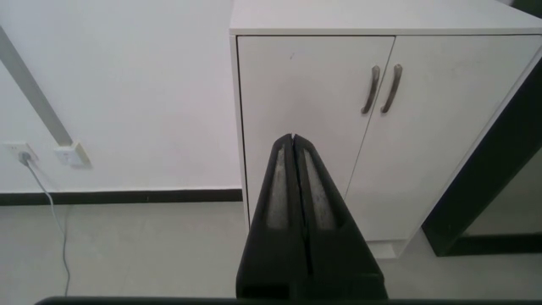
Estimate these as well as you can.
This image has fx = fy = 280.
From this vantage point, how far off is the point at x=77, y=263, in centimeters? Roughly 88.7 centimeters.
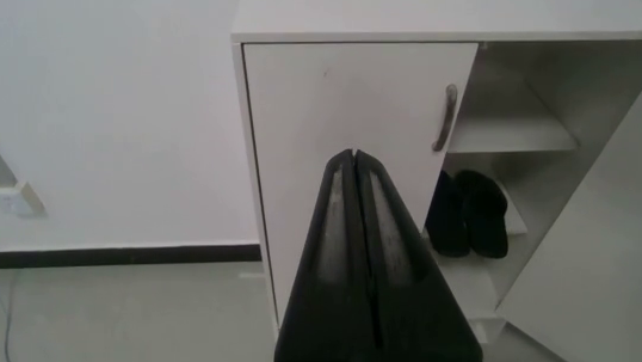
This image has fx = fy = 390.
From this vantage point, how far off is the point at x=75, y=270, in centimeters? Roughly 99.1 centimeters.
